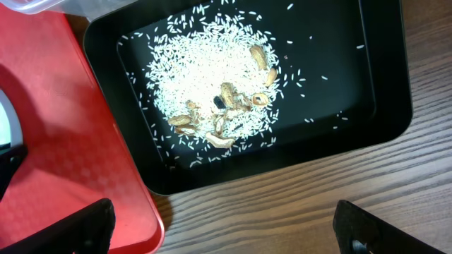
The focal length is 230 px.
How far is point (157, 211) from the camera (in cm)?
28.4
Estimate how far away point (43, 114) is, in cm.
27.8
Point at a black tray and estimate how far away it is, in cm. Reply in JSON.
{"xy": [385, 106], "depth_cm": 22.9}
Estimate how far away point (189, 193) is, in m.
0.292
